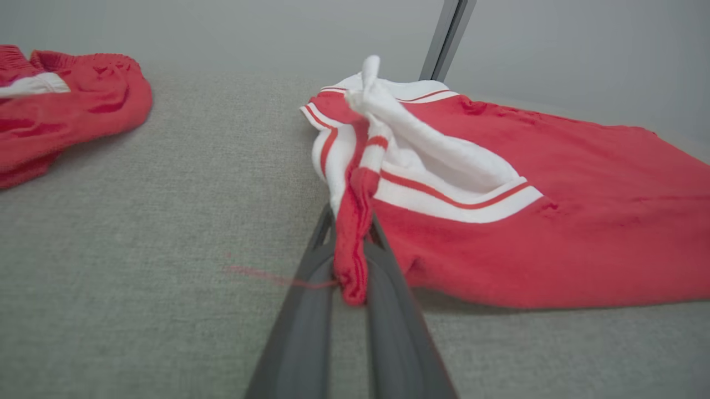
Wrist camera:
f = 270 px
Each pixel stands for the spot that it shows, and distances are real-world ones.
Query: How far apart, point to point, are point (170, 362) and point (513, 34)? Roughly is fine. Say it as you would aloud.
Result: Seventy-five centimetres
Query: Tell me the distance from the camera to point (543, 283). Roughly is fine. Say it as you would aloud.
Result: Fifteen centimetres
Query: what's the gap in depth from point (170, 362) to point (135, 201)
Roughly is fine. Say it as you would aloud.
Result: Five centimetres
Query: is the camera less than 28 centimetres away from point (247, 163)
Result: Yes
Query: How far is point (61, 305) from where the picture was taken? Roughly is fine. Say it as you would aloud.
Result: Eleven centimetres
